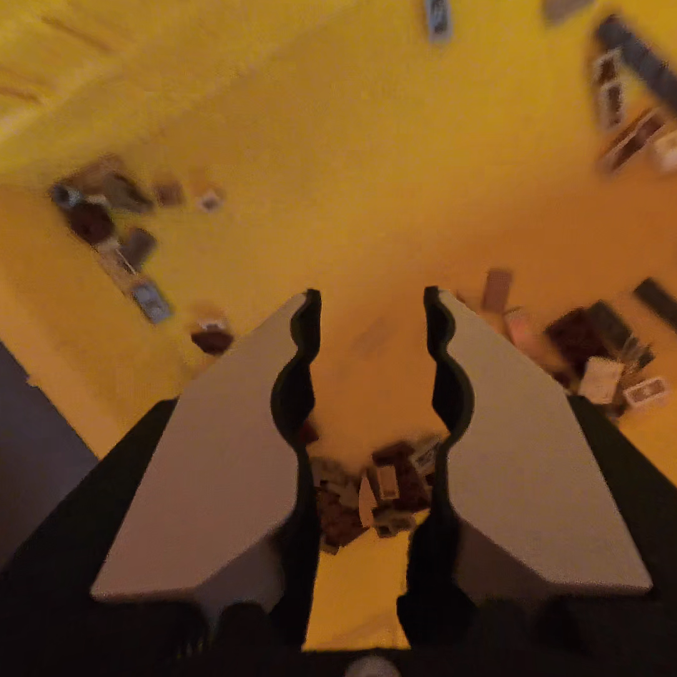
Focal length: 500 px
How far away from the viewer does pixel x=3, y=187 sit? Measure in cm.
16.9 centimeters or so.
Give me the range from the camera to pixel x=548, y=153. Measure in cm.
17.4 centimeters.
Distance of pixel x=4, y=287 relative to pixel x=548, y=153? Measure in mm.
I get 180 millimeters.
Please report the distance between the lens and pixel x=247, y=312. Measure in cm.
Maybe 20.2 centimeters.
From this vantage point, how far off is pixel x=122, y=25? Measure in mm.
Its depth is about 125 millimeters.
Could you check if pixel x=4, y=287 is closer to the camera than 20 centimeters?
yep
